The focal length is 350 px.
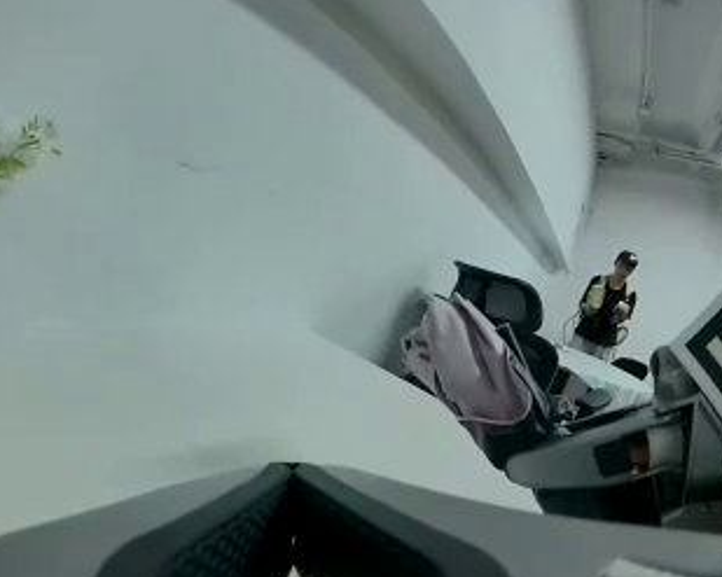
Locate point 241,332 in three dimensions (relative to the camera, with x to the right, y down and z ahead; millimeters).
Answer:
(-232, 88, 659)

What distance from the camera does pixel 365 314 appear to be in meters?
1.008

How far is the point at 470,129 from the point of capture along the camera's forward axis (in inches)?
45.06

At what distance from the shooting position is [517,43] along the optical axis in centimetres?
101.4

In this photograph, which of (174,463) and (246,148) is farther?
(246,148)

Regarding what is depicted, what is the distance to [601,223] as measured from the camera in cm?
401.9

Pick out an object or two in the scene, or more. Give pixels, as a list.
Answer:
- backpack [475,363]

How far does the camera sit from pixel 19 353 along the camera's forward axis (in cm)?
29.9

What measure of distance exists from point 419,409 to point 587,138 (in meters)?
3.501

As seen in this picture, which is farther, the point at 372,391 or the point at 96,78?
the point at 372,391

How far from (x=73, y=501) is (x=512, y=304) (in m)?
1.051

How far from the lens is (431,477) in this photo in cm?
39.1

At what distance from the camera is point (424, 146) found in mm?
1000

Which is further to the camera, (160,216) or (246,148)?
(246,148)

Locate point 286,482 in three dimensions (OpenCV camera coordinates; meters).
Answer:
(-0.020, 0.057, 0.094)

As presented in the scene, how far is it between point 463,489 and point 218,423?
294mm

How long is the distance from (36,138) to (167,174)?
0.248 m

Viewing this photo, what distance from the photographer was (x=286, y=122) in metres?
0.602
